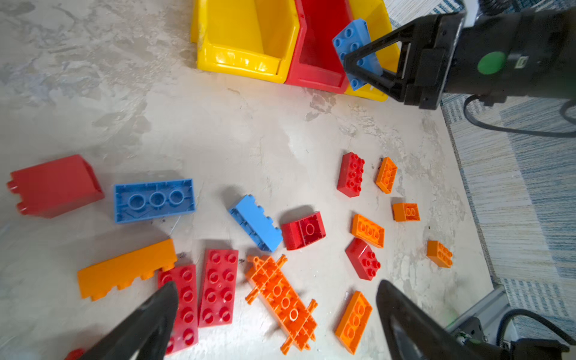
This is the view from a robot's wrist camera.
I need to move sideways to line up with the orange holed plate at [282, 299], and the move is 0.5 cm right.
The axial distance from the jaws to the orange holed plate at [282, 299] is 7.5 cm.
